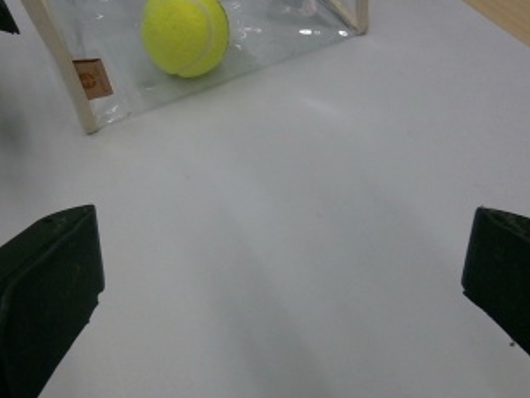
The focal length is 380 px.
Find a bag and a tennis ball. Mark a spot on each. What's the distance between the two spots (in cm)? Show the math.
Bag: pixel (284, 21), depth ≈ 34.2 cm
Tennis ball: pixel (183, 28), depth ≈ 25.7 cm
Difference across the image ≈ 9.0 cm
Depth difference = 34.2 − 25.7 = 8.5 cm
Distance = √(difference across the image² + depth difference²) = √(9.0² + 8.5²) = 12.4 cm
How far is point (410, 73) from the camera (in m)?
0.298
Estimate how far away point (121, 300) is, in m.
0.212
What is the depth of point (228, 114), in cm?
28.4
